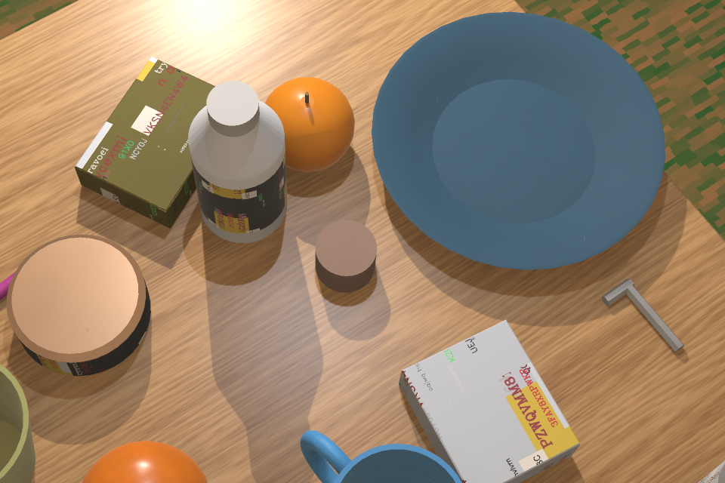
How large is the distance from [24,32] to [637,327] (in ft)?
1.545

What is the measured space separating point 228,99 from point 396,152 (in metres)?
0.157

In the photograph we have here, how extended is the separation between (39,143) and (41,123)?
0.052 feet

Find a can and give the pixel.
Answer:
[79,305]

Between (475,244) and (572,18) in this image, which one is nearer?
(475,244)

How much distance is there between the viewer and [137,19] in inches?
34.79

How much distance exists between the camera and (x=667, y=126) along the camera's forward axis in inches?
63.58

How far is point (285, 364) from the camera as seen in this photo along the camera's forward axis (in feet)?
2.561

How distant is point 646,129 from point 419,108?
15.5 cm

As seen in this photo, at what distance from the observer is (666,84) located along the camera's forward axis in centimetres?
164.1

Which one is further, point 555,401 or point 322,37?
point 322,37

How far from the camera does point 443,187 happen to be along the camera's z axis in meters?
0.832

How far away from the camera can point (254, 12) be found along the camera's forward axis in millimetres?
890

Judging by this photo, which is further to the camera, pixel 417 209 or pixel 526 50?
pixel 526 50

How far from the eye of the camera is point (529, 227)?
2.692 feet

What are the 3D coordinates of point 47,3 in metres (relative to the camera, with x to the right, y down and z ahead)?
(-0.422, -0.320, 1.658)

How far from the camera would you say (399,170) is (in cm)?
82.1

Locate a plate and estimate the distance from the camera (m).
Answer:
(518, 140), 0.850 m

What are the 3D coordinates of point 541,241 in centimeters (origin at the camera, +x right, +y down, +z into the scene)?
(11.8, 0.0, 81.0)
